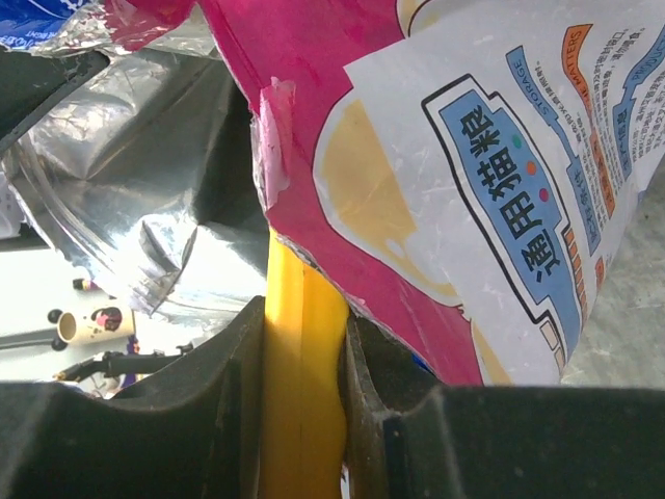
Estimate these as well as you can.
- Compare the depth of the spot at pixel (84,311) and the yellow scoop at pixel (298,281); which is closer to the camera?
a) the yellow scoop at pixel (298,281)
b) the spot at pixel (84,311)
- a)
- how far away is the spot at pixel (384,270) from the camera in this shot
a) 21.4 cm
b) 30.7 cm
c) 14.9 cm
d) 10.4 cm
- d)
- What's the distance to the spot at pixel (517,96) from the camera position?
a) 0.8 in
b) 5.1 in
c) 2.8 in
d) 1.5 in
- b)
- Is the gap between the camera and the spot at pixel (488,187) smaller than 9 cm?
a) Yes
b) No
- b)
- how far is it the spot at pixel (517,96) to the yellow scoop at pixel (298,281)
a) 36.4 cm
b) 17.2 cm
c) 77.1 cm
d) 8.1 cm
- d)
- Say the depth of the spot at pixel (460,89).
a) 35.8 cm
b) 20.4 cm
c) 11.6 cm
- c)
